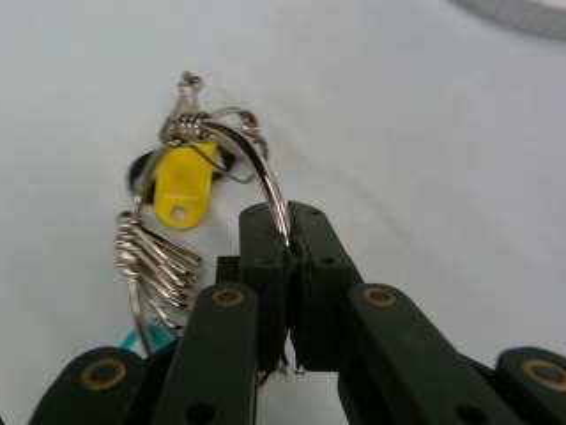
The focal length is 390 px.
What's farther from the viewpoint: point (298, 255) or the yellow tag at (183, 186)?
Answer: the yellow tag at (183, 186)
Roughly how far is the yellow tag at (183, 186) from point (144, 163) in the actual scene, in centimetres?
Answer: 2.1 cm
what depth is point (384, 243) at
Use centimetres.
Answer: 15.6 cm
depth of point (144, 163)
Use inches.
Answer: 6.1 in
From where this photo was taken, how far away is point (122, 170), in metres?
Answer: 0.158 m
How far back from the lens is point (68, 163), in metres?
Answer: 0.158 m
